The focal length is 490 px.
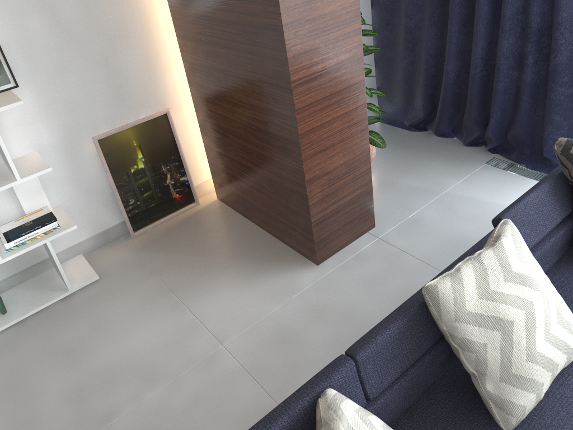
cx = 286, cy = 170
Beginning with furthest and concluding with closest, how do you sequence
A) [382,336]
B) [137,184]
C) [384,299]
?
[137,184]
[384,299]
[382,336]

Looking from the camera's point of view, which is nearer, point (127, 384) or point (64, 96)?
point (127, 384)

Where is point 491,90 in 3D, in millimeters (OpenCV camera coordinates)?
(1377, -541, 3327)

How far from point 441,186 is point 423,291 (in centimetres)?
180

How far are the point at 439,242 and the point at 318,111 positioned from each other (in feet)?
3.37

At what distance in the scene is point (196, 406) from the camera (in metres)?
2.02

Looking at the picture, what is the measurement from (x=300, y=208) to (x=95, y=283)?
4.16 ft

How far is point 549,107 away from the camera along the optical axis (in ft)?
9.79

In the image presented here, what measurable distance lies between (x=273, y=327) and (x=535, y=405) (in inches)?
46.8

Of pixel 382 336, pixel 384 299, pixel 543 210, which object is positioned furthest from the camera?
pixel 384 299

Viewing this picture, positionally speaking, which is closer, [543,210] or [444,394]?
[444,394]

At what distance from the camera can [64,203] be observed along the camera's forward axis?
2882mm

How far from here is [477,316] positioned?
143 cm

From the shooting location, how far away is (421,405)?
1560 mm

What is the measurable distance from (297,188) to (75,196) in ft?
4.48

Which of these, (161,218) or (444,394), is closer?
(444,394)

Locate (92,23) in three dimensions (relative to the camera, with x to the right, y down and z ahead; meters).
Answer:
(-1.05, -0.80, 2.68)

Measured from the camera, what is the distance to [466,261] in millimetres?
1542

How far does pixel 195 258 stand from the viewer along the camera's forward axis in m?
2.87

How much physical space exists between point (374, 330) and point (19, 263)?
225cm

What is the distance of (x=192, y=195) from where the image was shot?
3.35 metres

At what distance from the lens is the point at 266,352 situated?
7.25 ft

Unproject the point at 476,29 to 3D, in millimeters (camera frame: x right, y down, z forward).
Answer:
(1197, -887, 3113)
